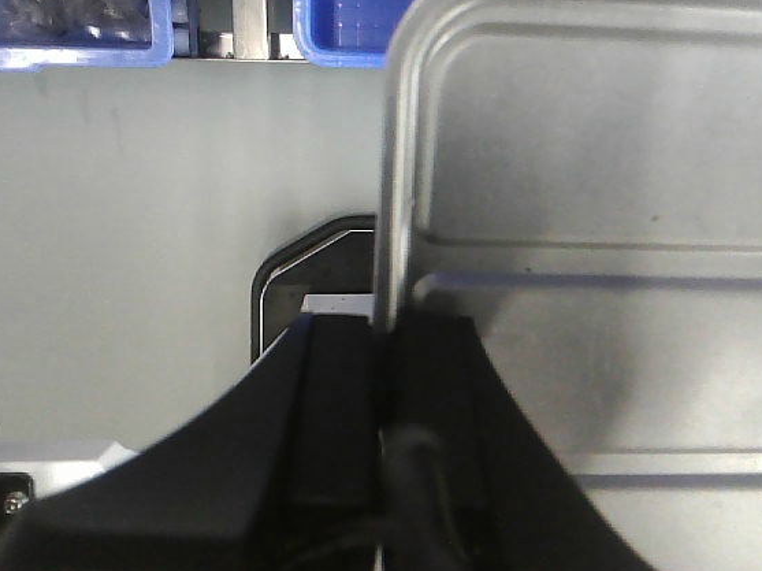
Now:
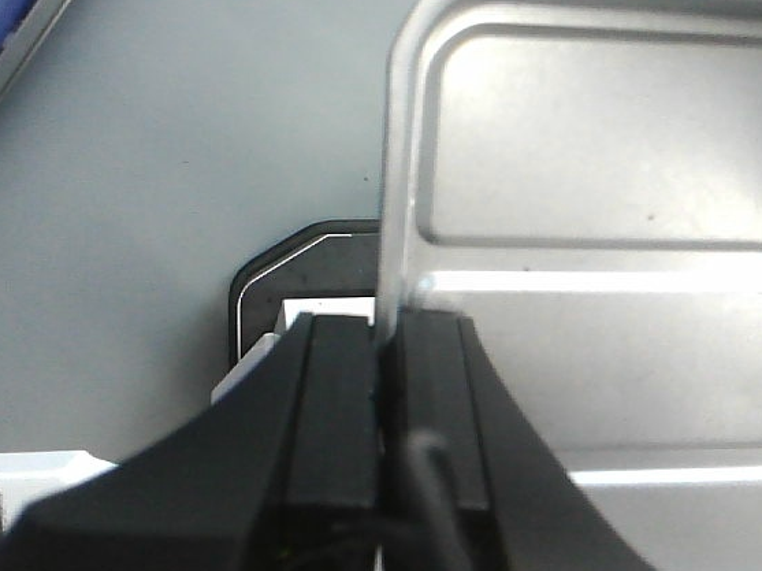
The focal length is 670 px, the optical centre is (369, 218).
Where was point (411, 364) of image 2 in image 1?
on the gripper
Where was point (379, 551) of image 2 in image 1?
on the gripper
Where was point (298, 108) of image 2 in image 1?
[318, 104]
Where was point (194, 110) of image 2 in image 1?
[217, 105]
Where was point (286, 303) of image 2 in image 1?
[308, 298]
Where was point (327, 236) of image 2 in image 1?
[350, 231]
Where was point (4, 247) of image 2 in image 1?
[33, 236]
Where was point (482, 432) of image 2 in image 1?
on the gripper
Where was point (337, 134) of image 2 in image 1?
[355, 130]
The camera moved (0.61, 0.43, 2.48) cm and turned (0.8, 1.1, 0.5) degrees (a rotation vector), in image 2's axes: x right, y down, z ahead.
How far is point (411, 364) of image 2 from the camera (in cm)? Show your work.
In image 1: it moves with the camera, so can't triangulate
Estimated depth ≈ 10.9 cm
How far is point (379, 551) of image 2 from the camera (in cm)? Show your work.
In image 1: it moves with the camera, so can't triangulate
Estimated depth ≈ 8.6 cm
